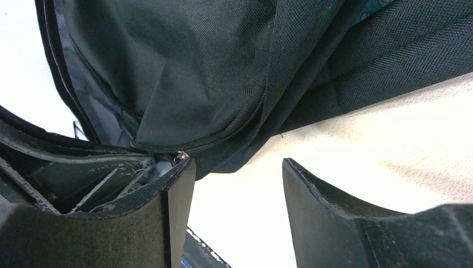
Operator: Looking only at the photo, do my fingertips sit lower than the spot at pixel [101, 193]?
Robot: no
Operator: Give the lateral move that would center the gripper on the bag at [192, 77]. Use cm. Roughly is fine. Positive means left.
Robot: 4
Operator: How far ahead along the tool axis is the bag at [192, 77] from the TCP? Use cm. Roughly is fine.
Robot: 7
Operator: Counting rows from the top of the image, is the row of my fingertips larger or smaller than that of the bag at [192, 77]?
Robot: larger
